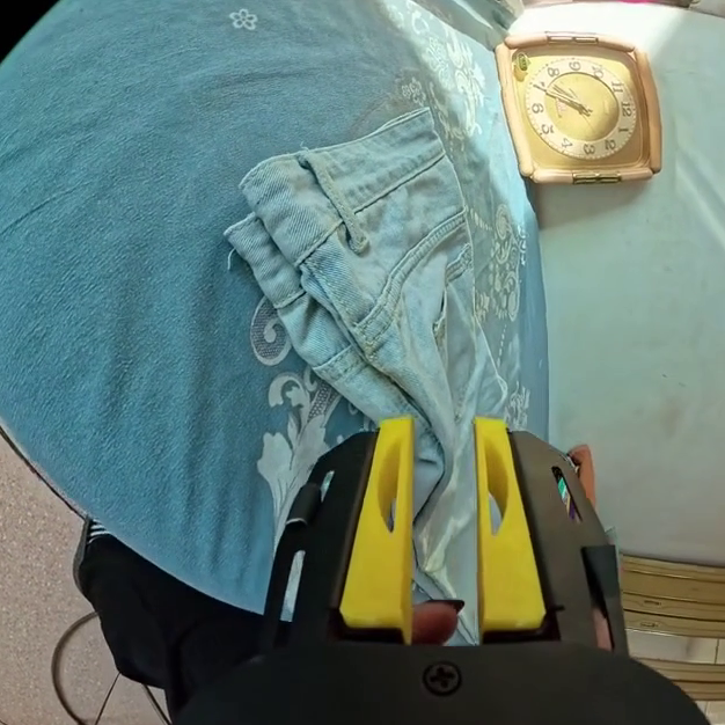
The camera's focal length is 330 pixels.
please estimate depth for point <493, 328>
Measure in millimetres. 754 mm, roughly.
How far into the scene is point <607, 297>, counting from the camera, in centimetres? Close to 106.6 cm.
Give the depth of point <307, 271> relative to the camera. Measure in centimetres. Its depth is about 26.3 cm.
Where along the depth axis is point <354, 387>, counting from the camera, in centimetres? The camera is 29.7 cm from point <354, 387>.
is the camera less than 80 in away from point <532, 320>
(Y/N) Y
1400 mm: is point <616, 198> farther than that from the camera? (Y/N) N
